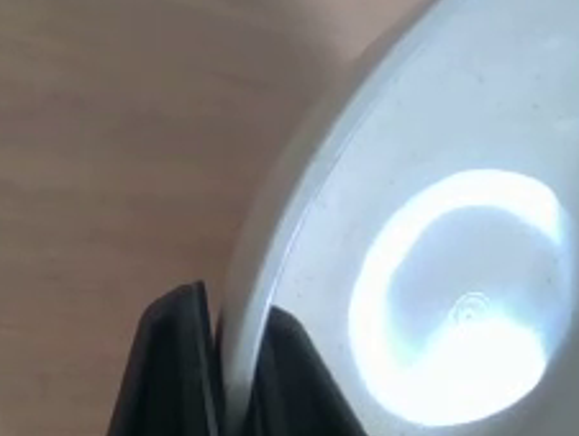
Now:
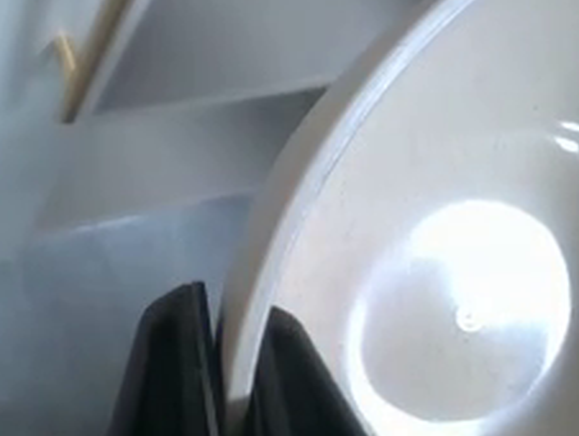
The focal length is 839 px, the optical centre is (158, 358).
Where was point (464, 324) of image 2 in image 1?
moved
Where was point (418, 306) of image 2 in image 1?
moved
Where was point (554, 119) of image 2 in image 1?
moved
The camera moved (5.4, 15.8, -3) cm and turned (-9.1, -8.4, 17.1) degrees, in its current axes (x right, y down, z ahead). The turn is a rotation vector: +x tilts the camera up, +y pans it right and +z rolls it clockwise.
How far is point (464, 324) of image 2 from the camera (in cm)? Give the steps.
Same point in image 1: it moved, so can't triangulate
Depth: about 19.1 cm
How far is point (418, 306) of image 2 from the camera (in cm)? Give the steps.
Same point in image 1: it moved, so can't triangulate
Depth: about 18.7 cm
